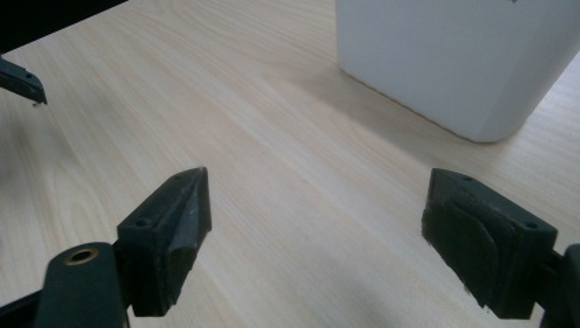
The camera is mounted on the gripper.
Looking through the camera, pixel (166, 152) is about 0.226 m away.
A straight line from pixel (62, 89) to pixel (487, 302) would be 0.369 m long.
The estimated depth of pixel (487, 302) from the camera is 0.072 m.
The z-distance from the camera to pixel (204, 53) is 0.300 m.
